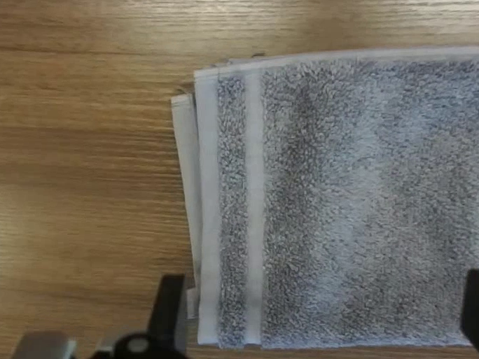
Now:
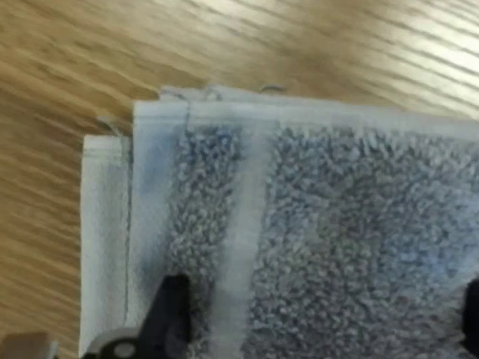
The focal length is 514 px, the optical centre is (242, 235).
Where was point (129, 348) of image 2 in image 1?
on the gripper
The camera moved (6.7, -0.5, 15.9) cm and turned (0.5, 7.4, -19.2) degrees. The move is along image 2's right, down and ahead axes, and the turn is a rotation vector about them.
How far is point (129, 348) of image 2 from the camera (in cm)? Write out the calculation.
In image 1: it moves with the camera, so can't triangulate
Depth by eye ≈ 11.2 cm
